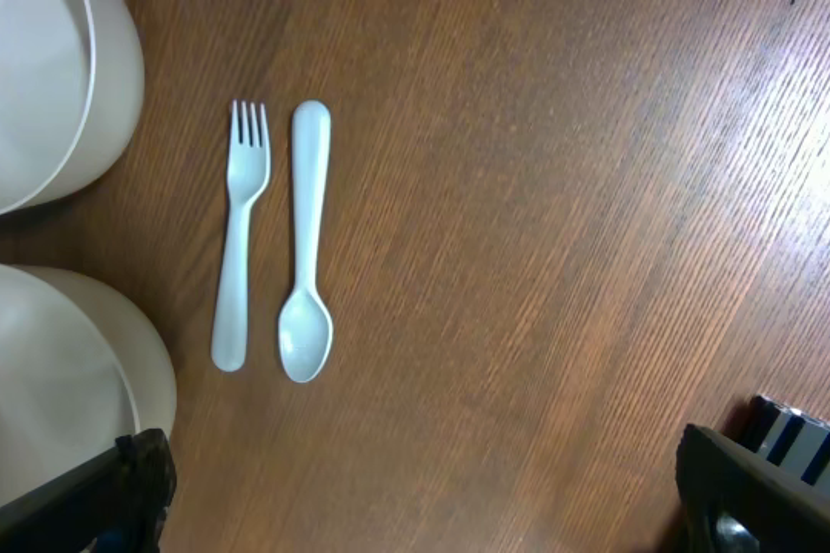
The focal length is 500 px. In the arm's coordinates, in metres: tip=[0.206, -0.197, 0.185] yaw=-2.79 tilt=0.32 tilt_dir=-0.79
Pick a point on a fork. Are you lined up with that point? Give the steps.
Fork: pixel (248, 177)
Spot straight below the gripper: (460, 288)
Gap right in the picture ≈ -0.124 m
Gap up in the picture ≈ 0.063 m
Picture right, in the arm's axes = (cos(yaw), sin(yaw)) = (cos(-2.79), sin(-2.79)) = (-0.939, -0.344)
Picture up, in the arm's axes = (-sin(yaw), cos(yaw)) = (0.344, -0.939)
Move = gap right × picture right + gap up × picture up = -0.124 × (-0.939, -0.344) + 0.063 × (0.344, -0.939) = (0.138, -0.017) m
Goal = tip + move = (0.206, -0.197) + (0.138, -0.017) = (0.344, -0.214) m
Length of the move = √(0.138² + (-0.017)²) = 0.139 m
Lined up (within 0.02 m)? 0.139 ≥ 0.02, so no
